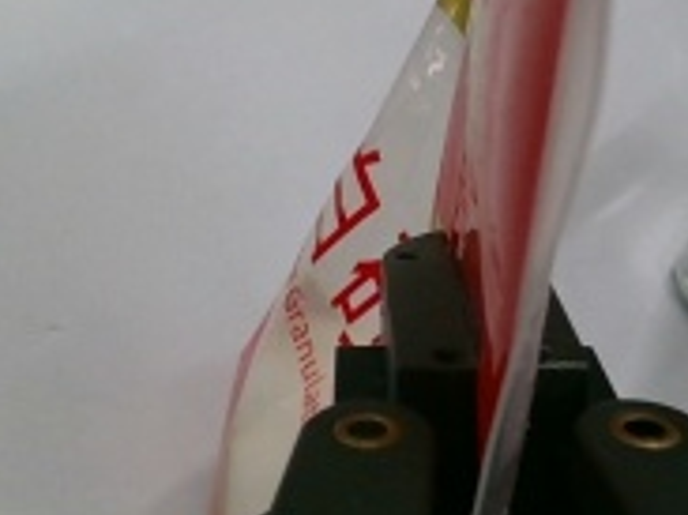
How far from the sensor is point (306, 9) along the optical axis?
333 mm

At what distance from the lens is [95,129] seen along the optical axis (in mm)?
274

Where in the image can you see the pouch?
[516,84]

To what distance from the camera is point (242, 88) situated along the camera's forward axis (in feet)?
0.987

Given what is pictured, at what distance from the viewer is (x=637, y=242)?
0.313 m

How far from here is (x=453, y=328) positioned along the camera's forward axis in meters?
0.090

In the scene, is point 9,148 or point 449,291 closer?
point 449,291

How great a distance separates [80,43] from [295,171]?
0.088 metres

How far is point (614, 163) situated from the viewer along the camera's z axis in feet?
1.095

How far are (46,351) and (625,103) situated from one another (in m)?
0.260

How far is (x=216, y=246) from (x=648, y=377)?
155 millimetres

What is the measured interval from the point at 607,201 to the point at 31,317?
21.5 centimetres

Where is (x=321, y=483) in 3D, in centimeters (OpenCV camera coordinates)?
(-0.2, 1.9, 6.8)

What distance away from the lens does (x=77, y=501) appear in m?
0.209

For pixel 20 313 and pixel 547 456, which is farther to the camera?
pixel 20 313

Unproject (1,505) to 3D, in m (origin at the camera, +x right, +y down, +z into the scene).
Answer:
(-0.085, 0.062, 0.204)

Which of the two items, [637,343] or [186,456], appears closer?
[186,456]

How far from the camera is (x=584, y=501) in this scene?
0.071 meters
